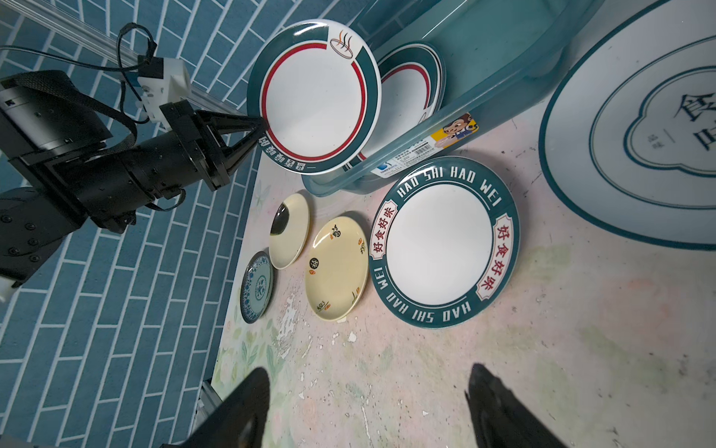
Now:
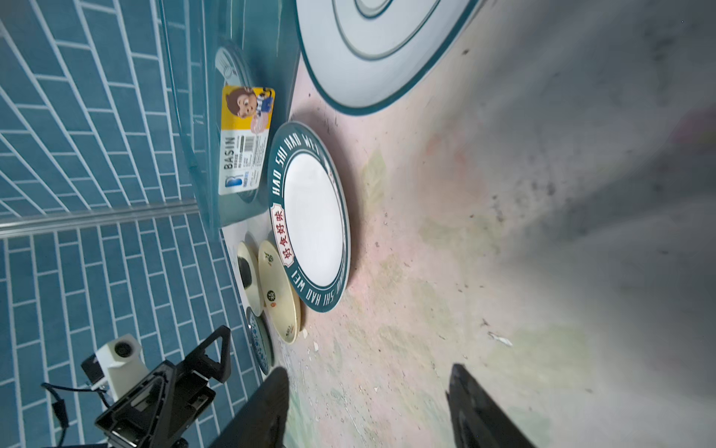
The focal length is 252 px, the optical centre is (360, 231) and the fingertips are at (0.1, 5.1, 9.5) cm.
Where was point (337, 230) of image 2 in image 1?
[472, 273]
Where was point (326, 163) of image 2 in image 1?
[504, 219]
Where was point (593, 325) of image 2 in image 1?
out of view
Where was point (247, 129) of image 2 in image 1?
[435, 140]
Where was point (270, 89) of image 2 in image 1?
[477, 126]
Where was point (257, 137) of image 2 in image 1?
[431, 149]
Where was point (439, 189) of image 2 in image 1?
[624, 315]
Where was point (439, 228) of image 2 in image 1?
[606, 341]
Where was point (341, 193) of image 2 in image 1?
[516, 254]
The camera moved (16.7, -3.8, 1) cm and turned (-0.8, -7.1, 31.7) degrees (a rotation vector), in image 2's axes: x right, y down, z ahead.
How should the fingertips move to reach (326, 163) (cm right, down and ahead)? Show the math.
In image 1: (504, 219)
Lens distortion: small
Without the rotation = (504, 219) rotated by (0.8, 7.1, -31.7) degrees = (516, 126)
Disparity in x = 516 - 326 = 190 px
Pixels from centre = 516 - 360 = 156 px
Depth = (focal length · move right - pixels from centre · move ahead) / disparity = (252 · 16.7 - 156 · 1) / 190 = (4208.4 - 156) / 190 = 4052.4 / 190 = 21.3 cm
Right of the camera ≈ -2.9 cm
Down from the camera ≈ -5.4 cm
Offset = (right, down, depth) - fingertips = (-2.9, -5.4, 21.3) - (0.1, 5.1, 9.5) = (-3.0, -10.5, 11.8) cm
Between the fingers? no
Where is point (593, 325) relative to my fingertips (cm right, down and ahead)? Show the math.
In image 1: out of view, so can't triangulate
Estimated depth ≈ 10.1 cm
Right of the camera ≈ 9.4 cm
Down from the camera ≈ 3.5 cm
Offset = (right, down, depth) - fingertips = (9.4, 3.5, 10.1) - (0.1, 5.1, 9.5) = (9.3, -1.6, 0.6) cm
Between the fingers? no
